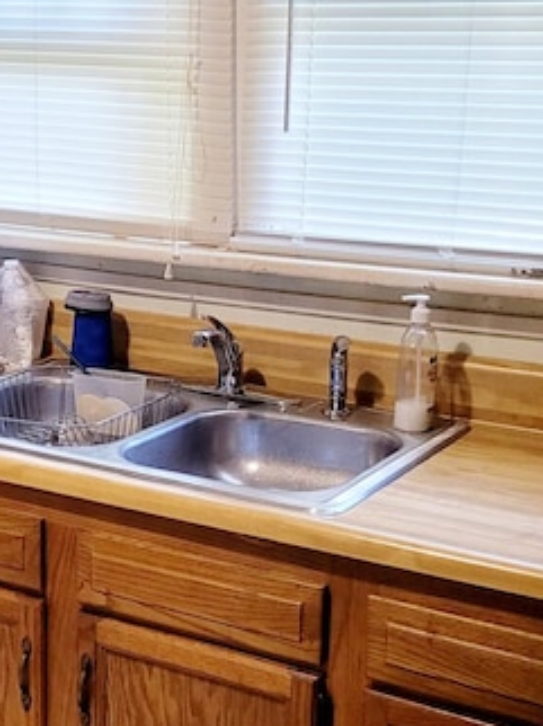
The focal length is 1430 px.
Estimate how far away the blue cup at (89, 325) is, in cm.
269.7
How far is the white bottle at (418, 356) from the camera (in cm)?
231.4
